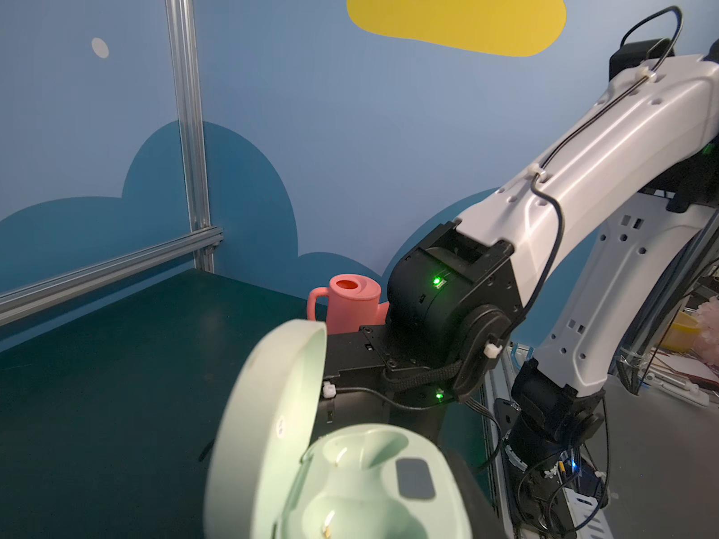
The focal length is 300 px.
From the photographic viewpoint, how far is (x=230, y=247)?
2.416 feet

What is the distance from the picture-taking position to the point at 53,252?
0.488 meters

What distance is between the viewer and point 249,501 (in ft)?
0.202

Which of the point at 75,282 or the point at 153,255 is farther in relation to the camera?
the point at 153,255

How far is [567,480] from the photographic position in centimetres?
34.3

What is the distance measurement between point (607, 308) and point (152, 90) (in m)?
0.768

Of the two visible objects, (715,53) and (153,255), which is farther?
(153,255)

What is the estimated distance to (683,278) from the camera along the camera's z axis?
18.61 inches

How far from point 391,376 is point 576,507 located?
356 millimetres

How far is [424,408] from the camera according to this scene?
0.186 meters

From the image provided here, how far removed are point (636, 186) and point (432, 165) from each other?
0.384m

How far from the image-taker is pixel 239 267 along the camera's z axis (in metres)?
0.748

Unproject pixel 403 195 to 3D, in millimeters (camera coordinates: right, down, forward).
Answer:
(87, -132, 603)

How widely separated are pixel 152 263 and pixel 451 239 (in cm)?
60.5

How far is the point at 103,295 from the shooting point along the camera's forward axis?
1.813ft

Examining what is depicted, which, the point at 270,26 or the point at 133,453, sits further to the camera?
the point at 270,26

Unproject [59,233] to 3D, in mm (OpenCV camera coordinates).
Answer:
(-471, -52, 491)
